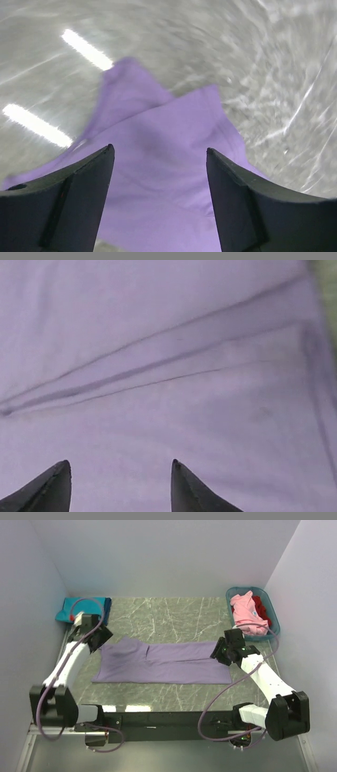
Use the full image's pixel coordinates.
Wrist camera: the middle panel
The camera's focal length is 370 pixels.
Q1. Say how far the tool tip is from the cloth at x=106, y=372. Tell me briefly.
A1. Estimated at 3.9 inches.

